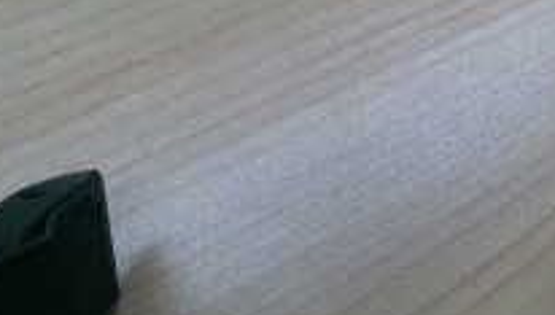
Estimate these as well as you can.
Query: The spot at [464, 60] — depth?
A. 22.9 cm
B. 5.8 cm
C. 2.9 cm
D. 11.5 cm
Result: D.
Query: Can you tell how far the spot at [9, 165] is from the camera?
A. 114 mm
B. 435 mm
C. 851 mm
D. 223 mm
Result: A.
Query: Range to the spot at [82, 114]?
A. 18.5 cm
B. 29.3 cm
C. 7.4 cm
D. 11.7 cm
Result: D.
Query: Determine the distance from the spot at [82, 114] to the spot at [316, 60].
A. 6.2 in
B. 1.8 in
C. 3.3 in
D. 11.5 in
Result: B.
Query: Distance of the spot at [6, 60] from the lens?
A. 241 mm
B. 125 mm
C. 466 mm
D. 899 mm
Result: B.
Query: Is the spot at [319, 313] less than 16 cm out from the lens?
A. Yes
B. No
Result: A.
